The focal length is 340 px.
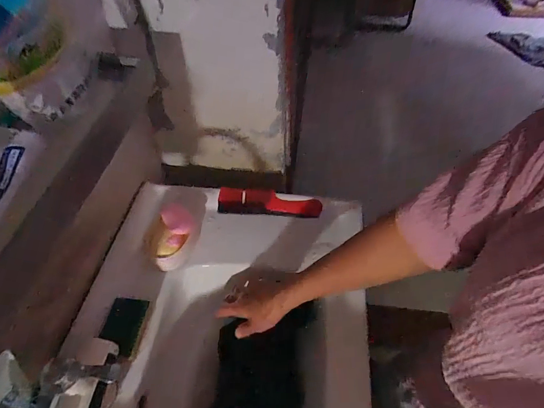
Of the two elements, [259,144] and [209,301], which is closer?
[209,301]

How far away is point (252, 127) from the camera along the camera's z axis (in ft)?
2.273

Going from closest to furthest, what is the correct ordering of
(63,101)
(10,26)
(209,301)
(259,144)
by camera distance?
(10,26)
(63,101)
(209,301)
(259,144)

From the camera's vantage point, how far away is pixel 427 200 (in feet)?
1.248

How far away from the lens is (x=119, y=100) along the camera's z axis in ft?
2.134

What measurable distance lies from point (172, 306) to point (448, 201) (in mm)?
496

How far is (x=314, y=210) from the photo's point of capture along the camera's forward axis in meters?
0.691

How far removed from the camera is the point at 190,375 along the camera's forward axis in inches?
23.96

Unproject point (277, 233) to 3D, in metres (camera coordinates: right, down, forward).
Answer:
(0.011, 0.061, 0.695)

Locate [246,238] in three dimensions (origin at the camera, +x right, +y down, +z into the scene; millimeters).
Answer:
(-52, 69, 688)

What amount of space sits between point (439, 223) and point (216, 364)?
0.477 m

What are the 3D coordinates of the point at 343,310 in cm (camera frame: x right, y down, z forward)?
(14.7, 22.0, 70.6)

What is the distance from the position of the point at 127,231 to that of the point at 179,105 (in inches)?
10.48

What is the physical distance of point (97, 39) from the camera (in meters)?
0.560

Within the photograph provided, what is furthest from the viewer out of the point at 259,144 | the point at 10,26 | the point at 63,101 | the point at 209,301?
the point at 259,144

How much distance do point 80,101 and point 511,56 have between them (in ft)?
8.899

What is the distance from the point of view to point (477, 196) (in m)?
0.323

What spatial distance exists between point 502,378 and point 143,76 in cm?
64.0

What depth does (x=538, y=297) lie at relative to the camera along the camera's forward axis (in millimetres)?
236

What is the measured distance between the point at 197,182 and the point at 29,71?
0.505m

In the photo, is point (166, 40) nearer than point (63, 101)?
No

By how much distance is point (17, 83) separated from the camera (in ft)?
1.074

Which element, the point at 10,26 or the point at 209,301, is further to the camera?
the point at 209,301
